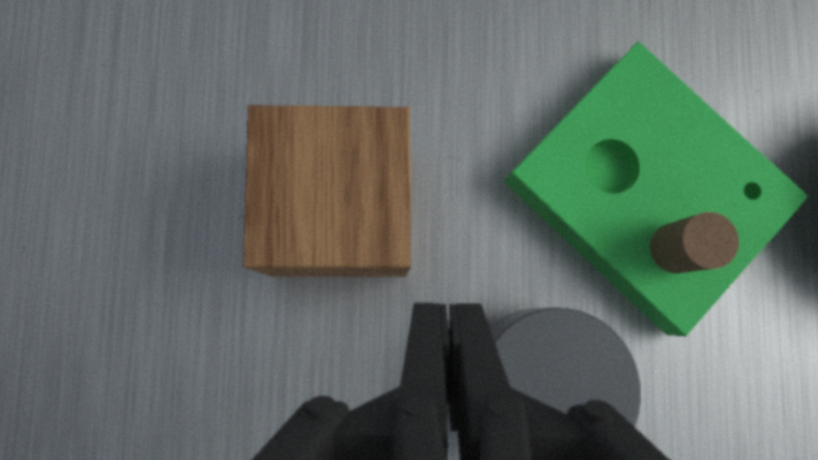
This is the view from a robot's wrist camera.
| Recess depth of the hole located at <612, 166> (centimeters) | 0.8 |
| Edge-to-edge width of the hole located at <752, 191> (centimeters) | 0.7 |
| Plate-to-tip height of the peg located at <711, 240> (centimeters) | 2.4 |
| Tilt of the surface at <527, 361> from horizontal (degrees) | 0 |
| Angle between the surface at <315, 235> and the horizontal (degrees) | 0 |
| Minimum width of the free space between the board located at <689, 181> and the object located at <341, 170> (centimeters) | 3.8 |
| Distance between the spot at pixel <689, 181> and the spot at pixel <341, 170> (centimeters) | 12.9 |
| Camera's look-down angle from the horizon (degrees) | 82 |
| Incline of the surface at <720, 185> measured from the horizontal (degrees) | 0 |
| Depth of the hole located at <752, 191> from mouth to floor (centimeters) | 0.5 |
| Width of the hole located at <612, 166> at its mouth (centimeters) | 2.0 |
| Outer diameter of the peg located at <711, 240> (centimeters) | 1.8 |
